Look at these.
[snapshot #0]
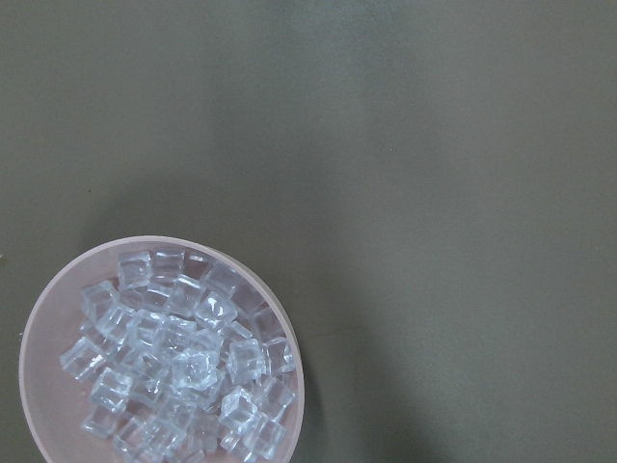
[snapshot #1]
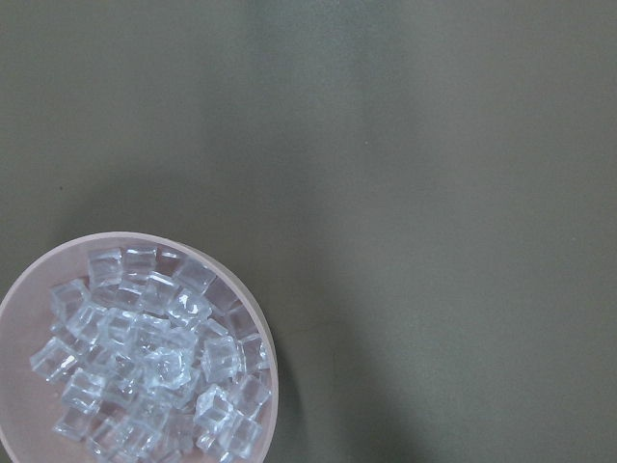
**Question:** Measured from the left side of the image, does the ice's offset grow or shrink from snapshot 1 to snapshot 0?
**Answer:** Shrink.

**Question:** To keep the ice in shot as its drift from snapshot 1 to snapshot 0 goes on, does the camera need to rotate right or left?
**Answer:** Left.

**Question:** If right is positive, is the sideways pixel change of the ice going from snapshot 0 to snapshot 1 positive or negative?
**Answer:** Positive.

